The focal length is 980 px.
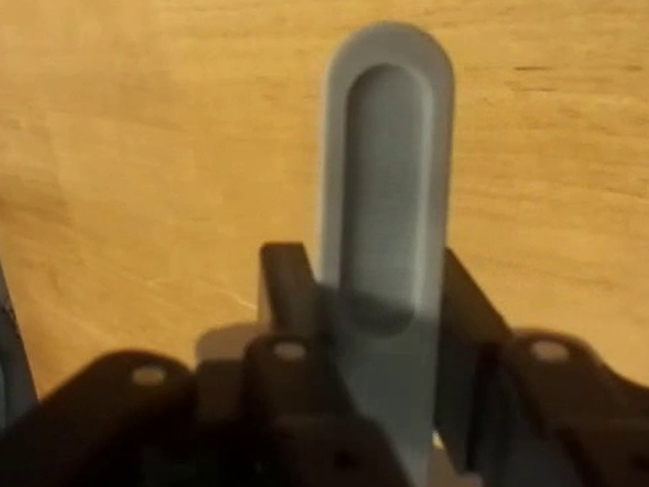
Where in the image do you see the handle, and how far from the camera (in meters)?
[390,141], 0.147 meters

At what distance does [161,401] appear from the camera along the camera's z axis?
115 mm

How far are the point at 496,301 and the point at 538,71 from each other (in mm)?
83

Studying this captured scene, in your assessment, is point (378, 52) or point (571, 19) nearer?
point (378, 52)

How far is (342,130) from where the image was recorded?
5.70 inches

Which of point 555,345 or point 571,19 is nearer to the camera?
point 555,345

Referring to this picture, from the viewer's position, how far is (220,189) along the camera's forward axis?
17.43 inches

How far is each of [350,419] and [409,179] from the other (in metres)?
0.049

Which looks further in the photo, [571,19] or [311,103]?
[311,103]

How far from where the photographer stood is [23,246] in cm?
66.5

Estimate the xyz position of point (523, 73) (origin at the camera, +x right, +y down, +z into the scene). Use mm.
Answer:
(57, -50, 295)

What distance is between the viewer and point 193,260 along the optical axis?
1.596 feet

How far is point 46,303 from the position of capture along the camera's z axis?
673 mm

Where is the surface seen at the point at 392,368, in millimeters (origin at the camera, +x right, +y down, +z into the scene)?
(10, 19, 152)

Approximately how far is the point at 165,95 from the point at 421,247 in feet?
1.045

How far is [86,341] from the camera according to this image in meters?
0.633

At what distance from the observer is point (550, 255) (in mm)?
313

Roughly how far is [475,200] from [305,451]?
23.5 centimetres
